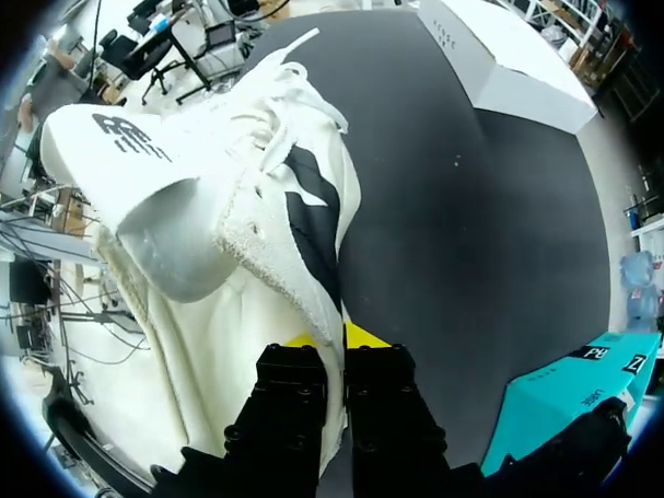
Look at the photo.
[request] Checking: how far is the surface at (363,244) from my camera right now? I need it in centimeters.
[reply] 25.4 cm
[request] What is the distance between the camera and the surface at (359,49)? I need it in centimeters.
[reply] 31.3 cm
[request] the depth at the surface at (490,97)? I need it in centimeters.
[reply] 23.3 cm
[request] please estimate depth for the surface at (322,337)
I need it in centimeters.
[reply] 8.6 cm
[request] For this photo, is the surface at (469,120) or the surface at (484,410) closer to the camera?
[reply] the surface at (484,410)
[request] What distance is the surface at (462,354) from the camera at? I need it in centimeters.
[reply] 21.7 cm
